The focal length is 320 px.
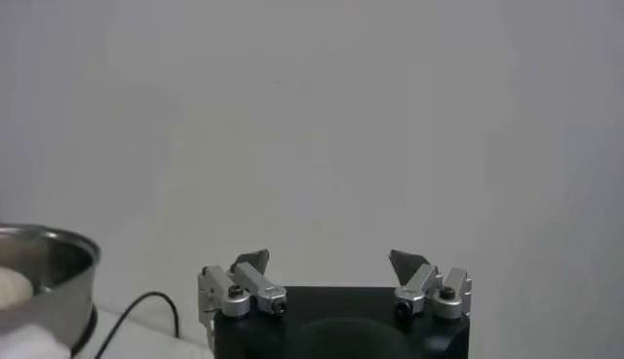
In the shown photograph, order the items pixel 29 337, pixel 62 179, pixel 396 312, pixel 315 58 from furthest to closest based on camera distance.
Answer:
pixel 62 179 > pixel 315 58 > pixel 29 337 > pixel 396 312

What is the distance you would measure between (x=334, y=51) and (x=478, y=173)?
10.29 inches

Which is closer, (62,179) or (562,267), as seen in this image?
(562,267)

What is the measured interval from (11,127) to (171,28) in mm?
480

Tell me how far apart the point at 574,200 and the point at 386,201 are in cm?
22.4

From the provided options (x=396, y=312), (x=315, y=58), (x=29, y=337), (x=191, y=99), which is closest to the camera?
(x=396, y=312)

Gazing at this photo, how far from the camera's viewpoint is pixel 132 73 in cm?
59.9

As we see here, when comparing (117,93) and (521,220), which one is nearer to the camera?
(521,220)

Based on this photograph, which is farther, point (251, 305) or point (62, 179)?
point (62, 179)

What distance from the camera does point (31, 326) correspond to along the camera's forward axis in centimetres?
22.4

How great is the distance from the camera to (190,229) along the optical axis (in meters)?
0.560

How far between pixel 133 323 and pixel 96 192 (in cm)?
26.6

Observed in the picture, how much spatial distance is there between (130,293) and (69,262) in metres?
0.290

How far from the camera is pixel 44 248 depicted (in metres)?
0.363

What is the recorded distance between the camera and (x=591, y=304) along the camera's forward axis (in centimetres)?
38.2

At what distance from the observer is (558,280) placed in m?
0.390

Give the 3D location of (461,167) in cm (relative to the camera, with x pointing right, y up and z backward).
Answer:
(19.2, 1.8, -41.8)

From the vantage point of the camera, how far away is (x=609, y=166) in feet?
1.211

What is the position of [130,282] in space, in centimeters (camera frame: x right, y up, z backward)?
(-35.6, -19.5, -60.8)

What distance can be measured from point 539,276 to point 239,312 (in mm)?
410

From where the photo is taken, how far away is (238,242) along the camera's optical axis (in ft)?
1.737

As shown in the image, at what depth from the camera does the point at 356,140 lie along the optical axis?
0.462 meters

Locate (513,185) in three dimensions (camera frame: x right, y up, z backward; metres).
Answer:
(0.250, -0.006, -0.401)
